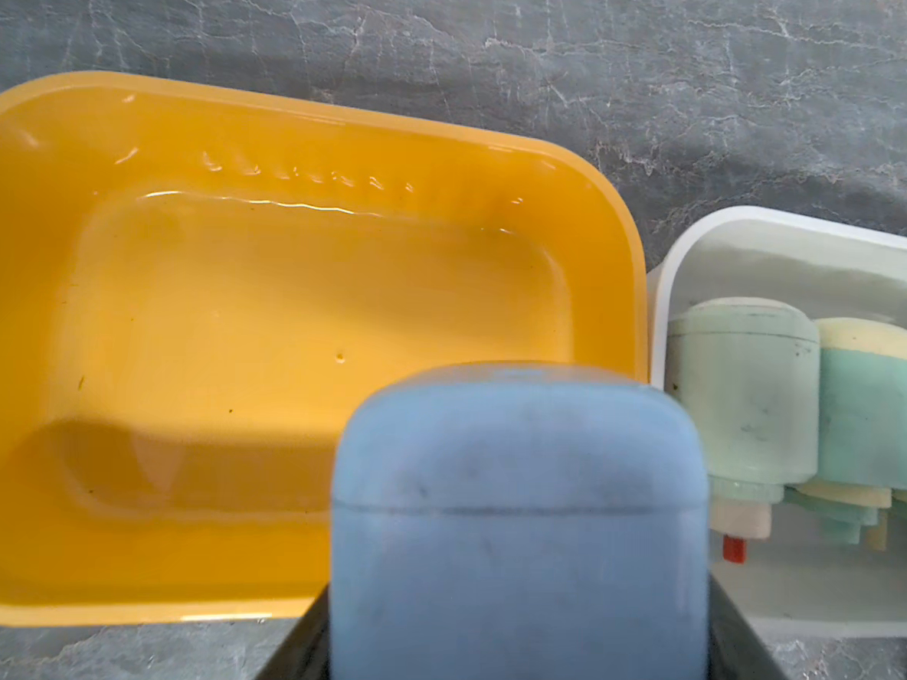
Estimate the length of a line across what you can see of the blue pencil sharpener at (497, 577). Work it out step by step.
Physical span ≈ 5.1 cm
Edges: (331, 577), (707, 577)
Span in pixels = 707 − 331 = 376 px
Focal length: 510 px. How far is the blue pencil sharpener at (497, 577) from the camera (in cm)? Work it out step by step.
Depth = focal length × physical span ÷ span in pixels = 510 × 5.1 ÷ 376 = 6.9 cm
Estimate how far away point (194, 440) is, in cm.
21.8
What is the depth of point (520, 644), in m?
0.066
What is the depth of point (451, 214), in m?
0.251
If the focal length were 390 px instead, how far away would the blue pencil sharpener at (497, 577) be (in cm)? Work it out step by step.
Depth = focal length × physical span ÷ span in pixels = 390 × 5.1 ÷ 376 = 5.3 cm
